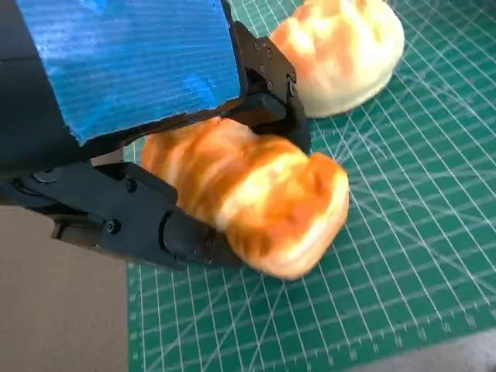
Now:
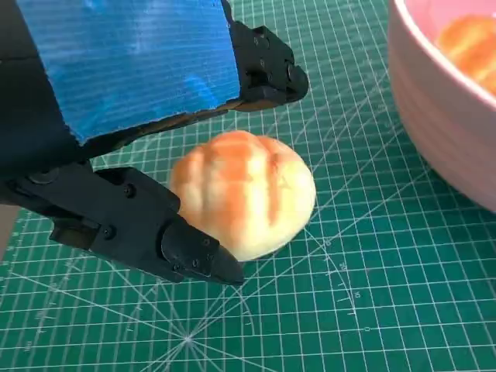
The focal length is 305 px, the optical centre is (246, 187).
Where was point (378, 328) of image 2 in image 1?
out of view
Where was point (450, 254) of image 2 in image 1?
out of view
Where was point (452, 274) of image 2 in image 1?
out of view
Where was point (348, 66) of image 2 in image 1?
out of view
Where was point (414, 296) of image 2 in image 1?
out of view
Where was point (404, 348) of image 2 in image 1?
out of view
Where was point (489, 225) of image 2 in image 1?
out of view
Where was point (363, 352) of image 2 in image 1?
out of view
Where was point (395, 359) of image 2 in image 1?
out of view
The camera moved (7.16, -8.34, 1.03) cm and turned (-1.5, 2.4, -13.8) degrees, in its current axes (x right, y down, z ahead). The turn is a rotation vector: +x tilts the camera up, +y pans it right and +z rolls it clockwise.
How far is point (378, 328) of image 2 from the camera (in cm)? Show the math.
Match in image 1: out of view, so can't triangulate
Depth by eye ≈ 15.0 cm
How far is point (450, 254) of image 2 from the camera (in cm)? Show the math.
Match in image 1: out of view, so can't triangulate
Depth by eye ≈ 16.3 cm
